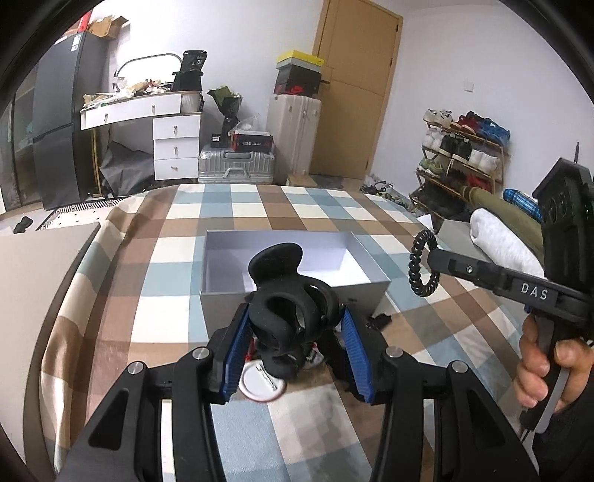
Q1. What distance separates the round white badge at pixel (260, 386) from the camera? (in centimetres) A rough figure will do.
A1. 17 centimetres

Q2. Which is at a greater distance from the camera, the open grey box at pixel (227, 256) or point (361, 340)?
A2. the open grey box at pixel (227, 256)

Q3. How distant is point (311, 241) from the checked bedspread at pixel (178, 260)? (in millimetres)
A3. 180 millimetres

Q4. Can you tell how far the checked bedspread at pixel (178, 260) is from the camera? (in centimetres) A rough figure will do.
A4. 28 centimetres

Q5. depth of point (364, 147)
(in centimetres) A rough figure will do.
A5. 217 centimetres

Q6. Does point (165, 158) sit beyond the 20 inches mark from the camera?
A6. yes

